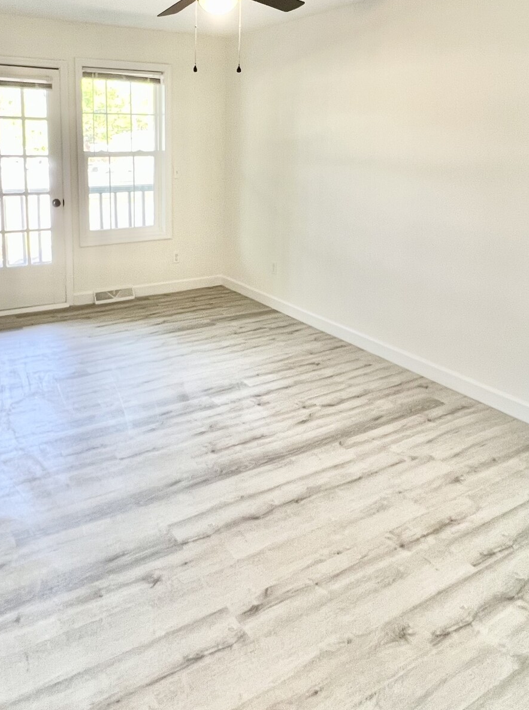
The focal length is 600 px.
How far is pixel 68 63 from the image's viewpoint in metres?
4.86

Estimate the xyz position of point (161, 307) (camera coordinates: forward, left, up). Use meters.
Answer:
(5.54, 0.98, 0.46)

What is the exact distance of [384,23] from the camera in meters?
4.00

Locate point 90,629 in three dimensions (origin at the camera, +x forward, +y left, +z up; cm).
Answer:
(199, 58, -89)

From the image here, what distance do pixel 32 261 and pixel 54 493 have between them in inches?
121

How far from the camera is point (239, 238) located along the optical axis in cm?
602

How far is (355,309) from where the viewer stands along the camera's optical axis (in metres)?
4.72

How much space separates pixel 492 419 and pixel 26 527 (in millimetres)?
2600

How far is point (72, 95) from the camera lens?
4949 mm

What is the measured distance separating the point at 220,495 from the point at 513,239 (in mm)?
2194

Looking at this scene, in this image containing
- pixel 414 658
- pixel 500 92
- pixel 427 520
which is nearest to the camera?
pixel 414 658

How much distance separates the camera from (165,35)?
531 cm

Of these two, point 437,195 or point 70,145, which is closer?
point 437,195

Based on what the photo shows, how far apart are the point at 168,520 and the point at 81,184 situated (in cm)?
368

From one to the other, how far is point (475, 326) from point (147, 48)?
379 cm

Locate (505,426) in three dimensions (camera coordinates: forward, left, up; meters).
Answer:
(3.58, -1.33, -0.38)

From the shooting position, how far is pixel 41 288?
5.26 meters

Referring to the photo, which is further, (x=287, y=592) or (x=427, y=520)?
(x=427, y=520)

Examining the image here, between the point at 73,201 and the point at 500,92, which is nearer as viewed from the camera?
the point at 500,92

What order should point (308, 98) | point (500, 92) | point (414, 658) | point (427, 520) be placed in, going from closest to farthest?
point (414, 658) < point (427, 520) < point (500, 92) < point (308, 98)

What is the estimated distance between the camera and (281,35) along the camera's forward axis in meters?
4.94

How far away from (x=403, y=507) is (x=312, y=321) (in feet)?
8.59

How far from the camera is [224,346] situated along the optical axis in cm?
462
